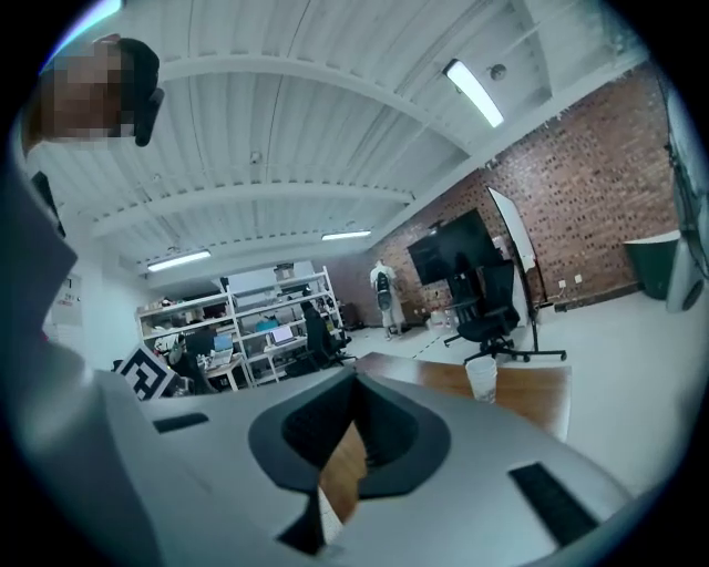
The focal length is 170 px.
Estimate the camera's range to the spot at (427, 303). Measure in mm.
About 3450 mm from the camera.
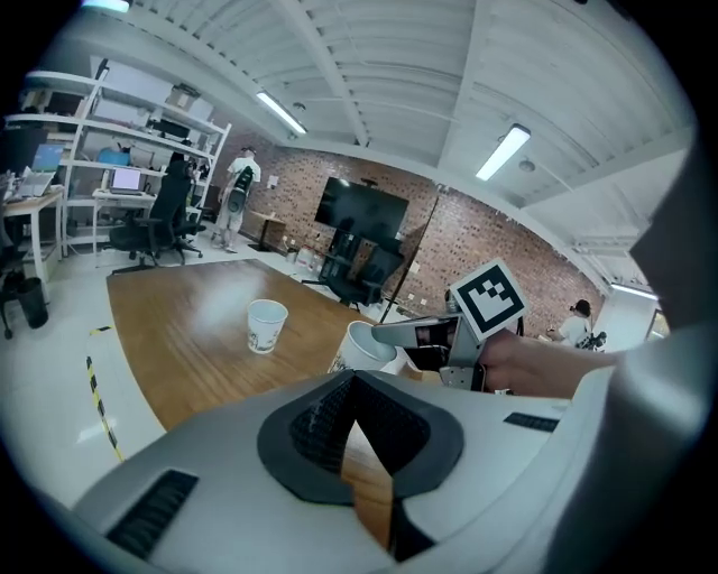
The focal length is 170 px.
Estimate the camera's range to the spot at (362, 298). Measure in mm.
About 1730 mm from the camera.
